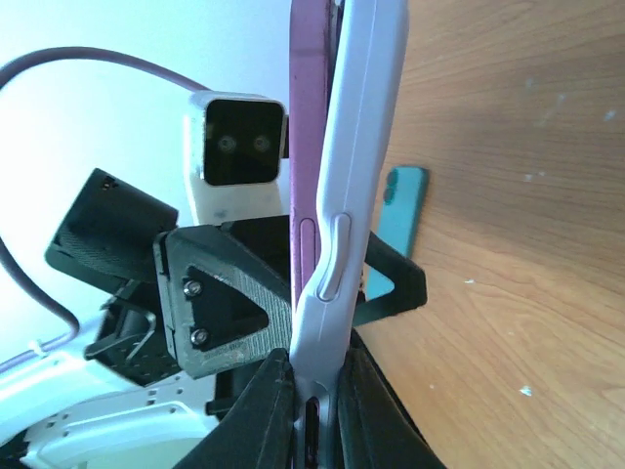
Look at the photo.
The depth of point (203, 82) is 58 centimeters.
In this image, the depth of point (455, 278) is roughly 29 centimeters.
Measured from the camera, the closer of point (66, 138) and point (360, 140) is point (360, 140).
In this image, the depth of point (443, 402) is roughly 29 centimeters.
